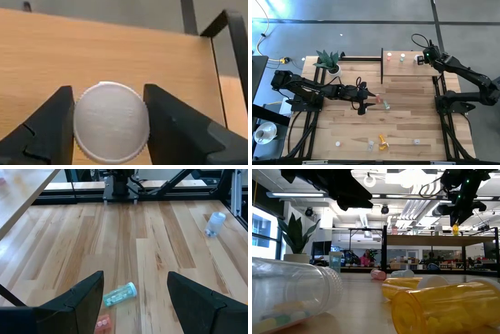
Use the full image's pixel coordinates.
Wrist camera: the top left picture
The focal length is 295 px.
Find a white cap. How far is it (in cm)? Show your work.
Pixel: (110, 122)
Opposite edges: (111, 81), (111, 164)
Apparent span = 164 - 81 = 83 px
Actual span ≈ 2.6 cm
Distance from the camera = focal length × actual span / apparent span = 295 × 2.6 / 83 = 9.2 cm
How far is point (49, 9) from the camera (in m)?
1.330
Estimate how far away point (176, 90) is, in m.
0.189
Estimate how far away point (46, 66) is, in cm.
18.7
